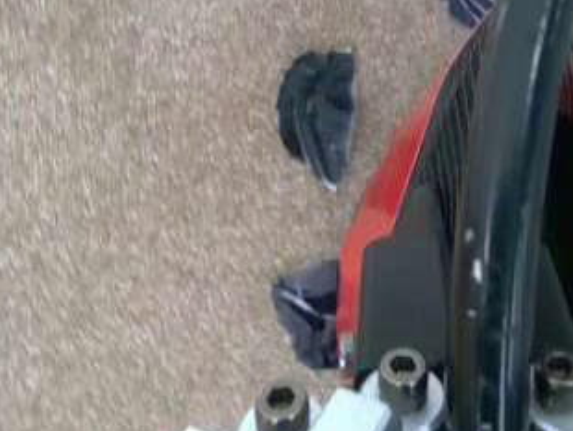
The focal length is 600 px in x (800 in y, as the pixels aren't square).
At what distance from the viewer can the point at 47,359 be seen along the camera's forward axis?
36.2 cm

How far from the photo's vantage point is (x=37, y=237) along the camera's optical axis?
1.213ft

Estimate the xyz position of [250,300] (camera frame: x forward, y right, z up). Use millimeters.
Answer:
(362, -19, -37)

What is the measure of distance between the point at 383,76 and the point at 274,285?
0.390ft

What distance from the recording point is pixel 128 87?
37.8 cm

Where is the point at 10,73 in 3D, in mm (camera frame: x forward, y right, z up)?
(381, -157, 62)

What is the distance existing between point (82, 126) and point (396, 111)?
0.187 metres

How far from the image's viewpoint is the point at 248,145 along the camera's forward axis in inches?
14.68

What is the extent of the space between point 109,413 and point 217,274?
81 mm

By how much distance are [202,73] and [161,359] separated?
0.425 ft

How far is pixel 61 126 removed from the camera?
377 millimetres

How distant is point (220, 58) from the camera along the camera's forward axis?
0.380 meters

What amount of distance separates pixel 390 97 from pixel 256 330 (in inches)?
5.34

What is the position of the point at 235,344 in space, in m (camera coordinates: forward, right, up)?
(0.359, -0.028, -0.056)

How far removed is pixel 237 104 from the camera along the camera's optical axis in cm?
37.6

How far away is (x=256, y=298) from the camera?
0.362 m

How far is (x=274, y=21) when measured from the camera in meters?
0.381

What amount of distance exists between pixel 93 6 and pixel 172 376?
0.563 feet
